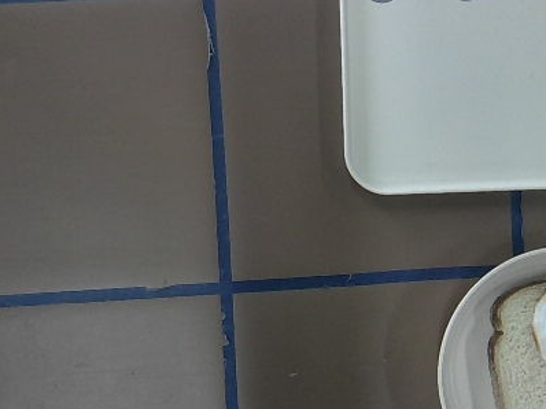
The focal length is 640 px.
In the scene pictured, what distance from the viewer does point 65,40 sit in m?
0.505

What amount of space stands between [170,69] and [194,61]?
0.020 metres

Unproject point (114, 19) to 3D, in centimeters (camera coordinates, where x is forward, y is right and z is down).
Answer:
(50.9, -12.6, -14.6)

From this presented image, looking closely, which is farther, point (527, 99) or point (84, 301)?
point (527, 99)

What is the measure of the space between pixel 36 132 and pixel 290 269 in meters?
0.230

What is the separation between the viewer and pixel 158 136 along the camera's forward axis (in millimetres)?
509

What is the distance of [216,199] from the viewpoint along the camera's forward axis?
0.511 m

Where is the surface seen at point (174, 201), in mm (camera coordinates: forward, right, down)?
(508, -79, -3)

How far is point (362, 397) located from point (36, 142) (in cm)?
33.4

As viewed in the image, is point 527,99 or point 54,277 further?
point 527,99

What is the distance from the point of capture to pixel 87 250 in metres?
0.501

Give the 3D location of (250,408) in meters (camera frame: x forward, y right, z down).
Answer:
(0.508, -0.018, 0.166)

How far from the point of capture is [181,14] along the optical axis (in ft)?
1.686

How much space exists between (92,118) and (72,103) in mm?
20

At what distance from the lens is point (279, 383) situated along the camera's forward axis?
510 millimetres

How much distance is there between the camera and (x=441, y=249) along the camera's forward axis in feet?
1.725

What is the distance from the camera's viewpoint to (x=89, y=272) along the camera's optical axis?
50.0cm

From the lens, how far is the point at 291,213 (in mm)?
516

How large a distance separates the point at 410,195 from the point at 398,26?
0.445ft

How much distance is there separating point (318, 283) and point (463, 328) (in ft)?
0.393
